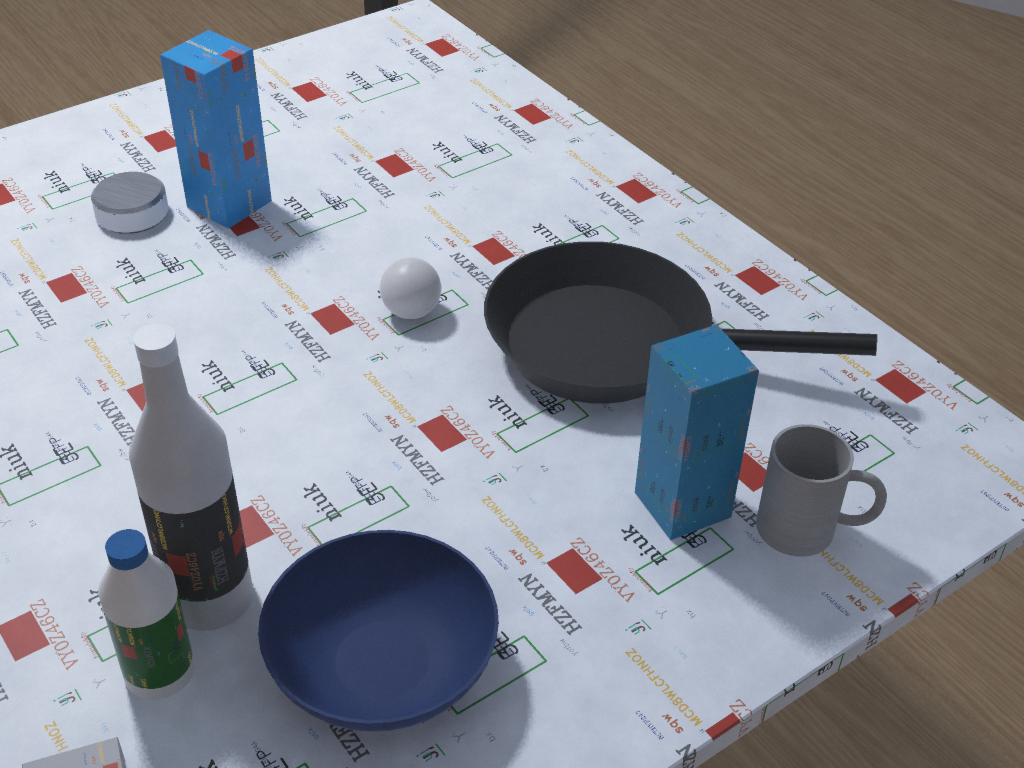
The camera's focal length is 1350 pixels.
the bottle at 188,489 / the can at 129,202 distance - 63 cm
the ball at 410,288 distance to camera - 143 cm
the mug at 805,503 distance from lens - 119 cm
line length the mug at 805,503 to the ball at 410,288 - 48 cm
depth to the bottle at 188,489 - 105 cm
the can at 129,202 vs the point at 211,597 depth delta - 43 cm
